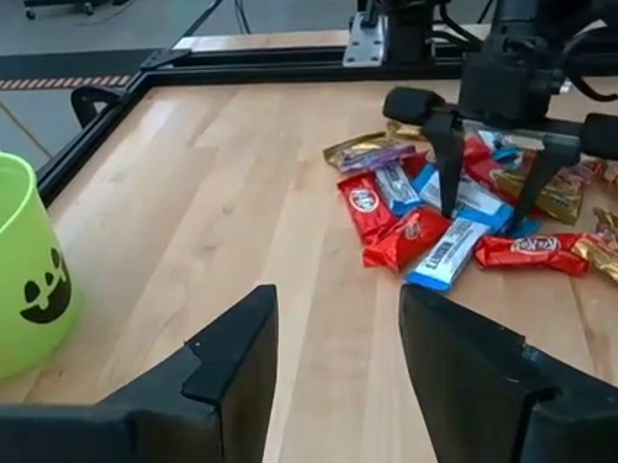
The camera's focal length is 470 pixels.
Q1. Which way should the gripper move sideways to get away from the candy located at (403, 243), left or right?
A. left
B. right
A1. A

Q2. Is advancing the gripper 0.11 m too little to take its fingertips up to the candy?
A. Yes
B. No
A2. A

